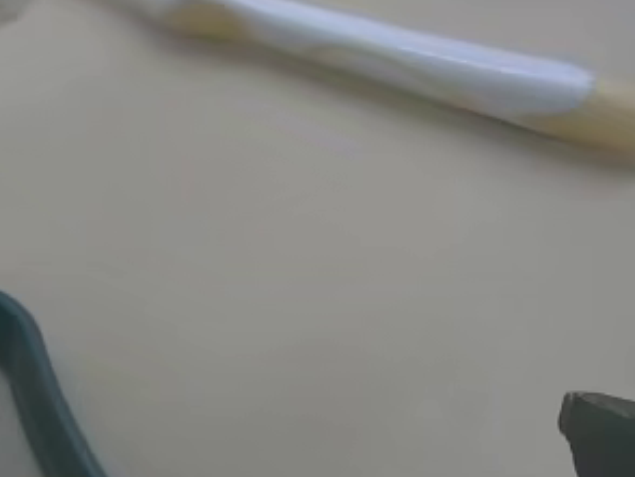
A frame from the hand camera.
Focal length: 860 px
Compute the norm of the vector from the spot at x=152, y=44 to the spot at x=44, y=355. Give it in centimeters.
9.9
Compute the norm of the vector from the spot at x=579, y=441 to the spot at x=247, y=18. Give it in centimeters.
13.6
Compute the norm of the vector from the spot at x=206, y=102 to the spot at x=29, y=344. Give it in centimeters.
8.3
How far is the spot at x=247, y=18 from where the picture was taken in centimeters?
20.4
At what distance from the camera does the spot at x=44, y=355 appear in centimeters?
14.9
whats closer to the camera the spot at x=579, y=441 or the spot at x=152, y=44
spot at x=579, y=441
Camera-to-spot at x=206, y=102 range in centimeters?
20.9
